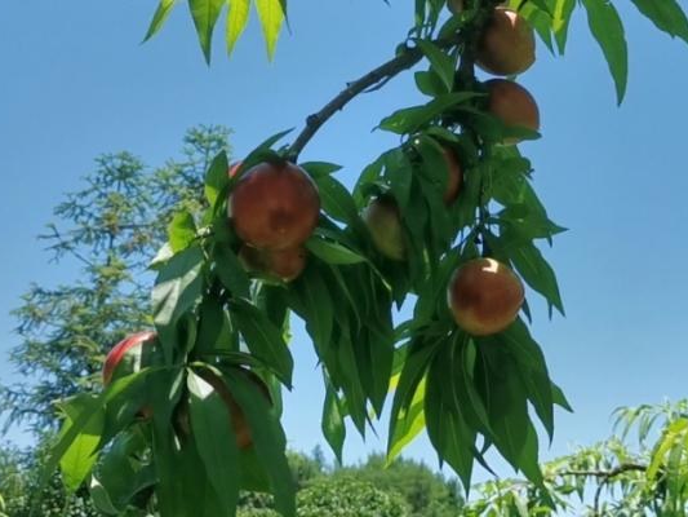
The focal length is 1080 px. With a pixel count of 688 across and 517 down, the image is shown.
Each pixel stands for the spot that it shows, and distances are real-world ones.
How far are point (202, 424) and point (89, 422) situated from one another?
66mm

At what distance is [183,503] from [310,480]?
8.79 m

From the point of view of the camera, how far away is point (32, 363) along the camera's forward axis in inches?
359

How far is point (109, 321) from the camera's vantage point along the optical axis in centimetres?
894

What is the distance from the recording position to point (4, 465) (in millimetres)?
8159

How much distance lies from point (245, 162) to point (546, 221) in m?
0.20

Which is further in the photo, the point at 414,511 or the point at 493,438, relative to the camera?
the point at 414,511

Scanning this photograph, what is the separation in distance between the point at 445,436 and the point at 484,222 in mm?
147

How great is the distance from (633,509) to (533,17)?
1260 millimetres

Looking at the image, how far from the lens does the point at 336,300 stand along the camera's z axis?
0.67 m

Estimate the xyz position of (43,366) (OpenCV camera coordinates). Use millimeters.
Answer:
(-2499, 896, 9018)

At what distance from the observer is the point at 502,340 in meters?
0.71

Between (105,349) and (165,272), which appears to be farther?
(105,349)

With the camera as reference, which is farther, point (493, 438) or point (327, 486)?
point (327, 486)

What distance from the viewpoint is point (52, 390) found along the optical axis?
8.95 meters

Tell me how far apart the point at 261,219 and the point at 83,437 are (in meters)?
0.16

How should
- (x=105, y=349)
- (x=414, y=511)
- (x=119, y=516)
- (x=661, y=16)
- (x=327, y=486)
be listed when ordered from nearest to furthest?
(x=119, y=516)
(x=661, y=16)
(x=327, y=486)
(x=105, y=349)
(x=414, y=511)

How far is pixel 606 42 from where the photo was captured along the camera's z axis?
801 mm

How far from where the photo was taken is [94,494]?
61cm

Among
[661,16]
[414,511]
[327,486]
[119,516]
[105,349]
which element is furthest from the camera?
[414,511]

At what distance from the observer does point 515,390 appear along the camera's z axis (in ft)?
2.27

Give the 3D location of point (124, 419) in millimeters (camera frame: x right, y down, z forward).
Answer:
(-116, 85, 573)

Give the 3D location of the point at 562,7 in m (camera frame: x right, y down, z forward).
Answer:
(0.18, -0.20, 0.88)
